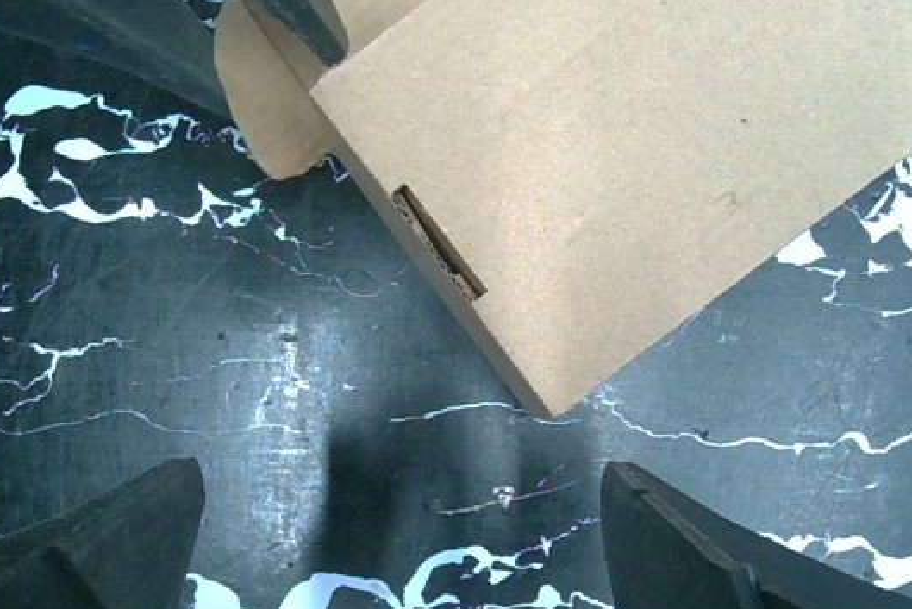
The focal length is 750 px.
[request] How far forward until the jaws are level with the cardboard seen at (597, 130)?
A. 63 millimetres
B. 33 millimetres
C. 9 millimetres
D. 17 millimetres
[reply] A
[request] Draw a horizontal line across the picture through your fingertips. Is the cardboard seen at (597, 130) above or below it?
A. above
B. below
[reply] A
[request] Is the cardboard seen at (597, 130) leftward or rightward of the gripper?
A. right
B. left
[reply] A
